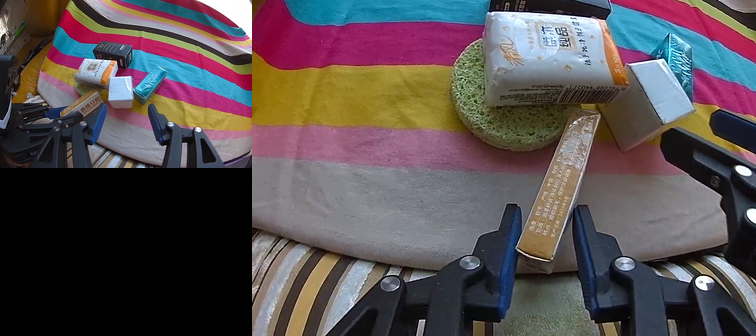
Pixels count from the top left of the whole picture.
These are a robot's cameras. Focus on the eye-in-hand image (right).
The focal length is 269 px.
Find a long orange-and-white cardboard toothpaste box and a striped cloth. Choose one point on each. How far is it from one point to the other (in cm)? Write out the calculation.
Long orange-and-white cardboard toothpaste box: pixel (561, 180), depth ~ 11.9 cm
Striped cloth: pixel (376, 58), depth ~ 14.8 cm
Offset in the image plane ~ 14.0 cm
Depth offset = 14.8 - 11.9 = 2.9 cm
Distance = sqrt(offset in the image plane**2 + depth offset**2) = sqrt(14.0**2 + 2.9**2) = 14.3 cm
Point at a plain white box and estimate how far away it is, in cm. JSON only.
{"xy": [650, 102], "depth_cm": 13.5}
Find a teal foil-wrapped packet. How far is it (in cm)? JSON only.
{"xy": [676, 58], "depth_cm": 17.8}
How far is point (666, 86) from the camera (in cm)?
14.3
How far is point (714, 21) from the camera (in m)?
0.31
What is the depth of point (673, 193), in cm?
17.1
